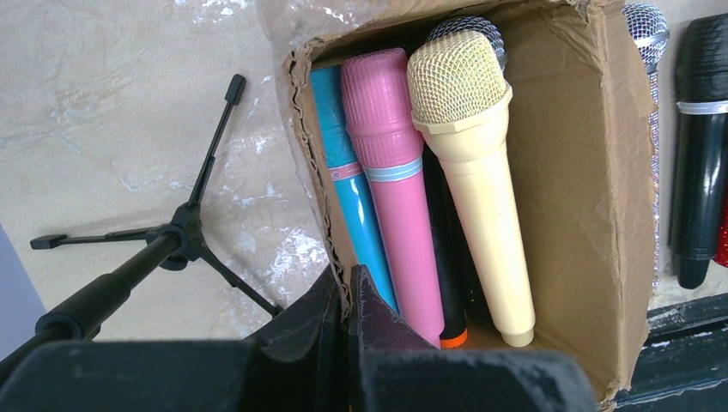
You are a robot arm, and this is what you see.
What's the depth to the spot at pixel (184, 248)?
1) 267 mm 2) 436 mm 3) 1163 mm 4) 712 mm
1) 267 mm
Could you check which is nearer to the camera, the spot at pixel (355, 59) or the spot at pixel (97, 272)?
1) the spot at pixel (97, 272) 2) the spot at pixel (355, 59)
2) the spot at pixel (355, 59)
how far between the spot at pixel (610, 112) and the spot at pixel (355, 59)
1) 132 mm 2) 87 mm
1) 132 mm
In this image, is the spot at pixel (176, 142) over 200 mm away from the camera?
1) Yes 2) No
1) Yes
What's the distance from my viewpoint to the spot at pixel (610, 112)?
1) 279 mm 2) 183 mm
2) 183 mm
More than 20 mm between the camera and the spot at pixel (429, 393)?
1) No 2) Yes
2) Yes
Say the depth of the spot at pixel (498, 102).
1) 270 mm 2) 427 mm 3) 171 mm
3) 171 mm
